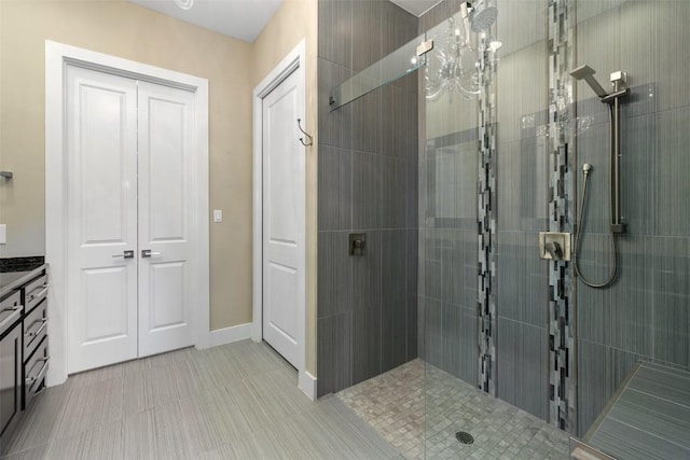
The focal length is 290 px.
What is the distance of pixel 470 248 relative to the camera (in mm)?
1895

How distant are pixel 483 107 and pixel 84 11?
9.71ft

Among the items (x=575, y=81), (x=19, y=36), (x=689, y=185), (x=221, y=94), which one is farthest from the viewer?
(x=221, y=94)

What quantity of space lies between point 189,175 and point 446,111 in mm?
2226

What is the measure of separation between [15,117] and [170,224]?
116 cm

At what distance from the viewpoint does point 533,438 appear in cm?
149

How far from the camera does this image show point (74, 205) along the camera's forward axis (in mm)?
2174

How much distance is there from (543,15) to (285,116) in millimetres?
1812

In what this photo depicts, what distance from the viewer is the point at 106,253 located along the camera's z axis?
2316mm

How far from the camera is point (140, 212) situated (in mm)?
2439

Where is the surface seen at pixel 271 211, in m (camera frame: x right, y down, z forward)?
(-0.68, -0.17, 2.66)

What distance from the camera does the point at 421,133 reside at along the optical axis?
252cm

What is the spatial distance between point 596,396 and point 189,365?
270 cm

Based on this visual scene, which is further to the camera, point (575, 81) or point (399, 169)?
point (399, 169)

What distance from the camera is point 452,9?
226cm

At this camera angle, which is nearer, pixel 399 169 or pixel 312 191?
pixel 312 191

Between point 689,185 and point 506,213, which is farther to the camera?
point 506,213

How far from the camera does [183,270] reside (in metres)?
2.64

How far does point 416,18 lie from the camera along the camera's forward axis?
8.33 ft

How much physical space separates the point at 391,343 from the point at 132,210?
239 cm

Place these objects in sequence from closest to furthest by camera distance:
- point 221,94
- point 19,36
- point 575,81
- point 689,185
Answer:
point 689,185 < point 575,81 < point 19,36 < point 221,94

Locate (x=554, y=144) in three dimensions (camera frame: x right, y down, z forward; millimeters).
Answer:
(1128, -458, 1562)

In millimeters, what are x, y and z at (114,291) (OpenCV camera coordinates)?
(-1868, 499, 2357)
